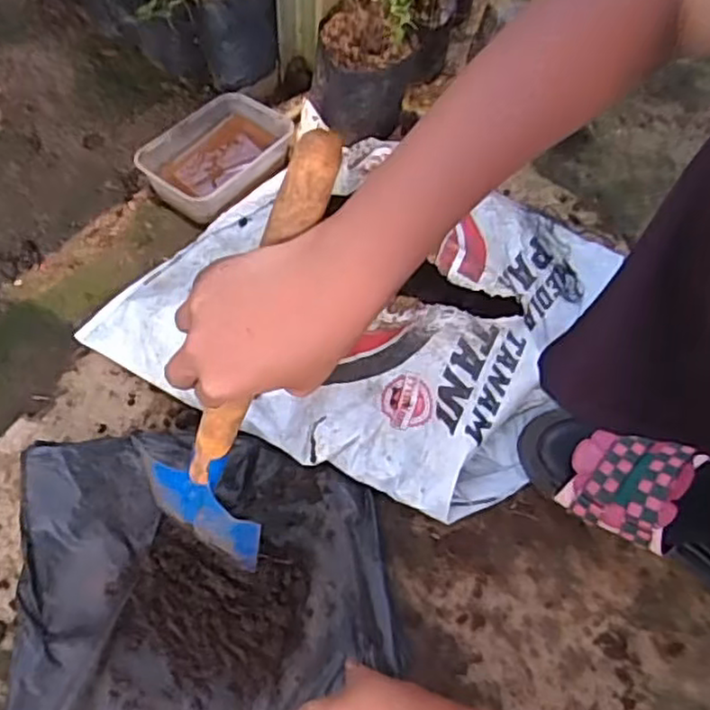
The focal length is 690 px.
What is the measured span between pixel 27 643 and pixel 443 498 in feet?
1.228

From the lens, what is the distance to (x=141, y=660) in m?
0.590

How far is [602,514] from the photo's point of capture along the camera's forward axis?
0.628 m

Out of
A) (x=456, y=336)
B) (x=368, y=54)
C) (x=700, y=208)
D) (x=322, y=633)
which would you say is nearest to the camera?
(x=700, y=208)

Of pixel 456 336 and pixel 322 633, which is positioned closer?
pixel 322 633

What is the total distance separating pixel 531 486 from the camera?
2.228ft

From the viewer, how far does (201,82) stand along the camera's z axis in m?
0.939

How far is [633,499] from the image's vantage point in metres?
0.610

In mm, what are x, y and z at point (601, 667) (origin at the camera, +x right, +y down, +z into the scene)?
(216, 274, 608)

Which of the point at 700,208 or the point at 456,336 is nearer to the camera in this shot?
the point at 700,208

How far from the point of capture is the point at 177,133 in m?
0.829

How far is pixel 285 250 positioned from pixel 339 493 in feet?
1.203

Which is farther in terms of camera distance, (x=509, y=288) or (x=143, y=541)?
(x=509, y=288)

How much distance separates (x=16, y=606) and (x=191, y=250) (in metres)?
0.383

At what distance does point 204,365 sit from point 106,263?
0.509 metres

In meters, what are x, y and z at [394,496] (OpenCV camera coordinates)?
(0.037, 0.133, 0.654)

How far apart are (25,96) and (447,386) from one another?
0.711 meters

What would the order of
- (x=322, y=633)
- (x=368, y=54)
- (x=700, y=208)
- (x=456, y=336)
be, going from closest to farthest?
(x=700, y=208), (x=322, y=633), (x=456, y=336), (x=368, y=54)

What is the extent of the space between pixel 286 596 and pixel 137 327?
30.5cm

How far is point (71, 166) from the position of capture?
87.1 centimetres

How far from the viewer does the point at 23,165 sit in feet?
2.865

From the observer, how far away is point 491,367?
25.82 inches

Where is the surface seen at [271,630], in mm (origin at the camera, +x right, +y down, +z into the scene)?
(-71, 236, 594)
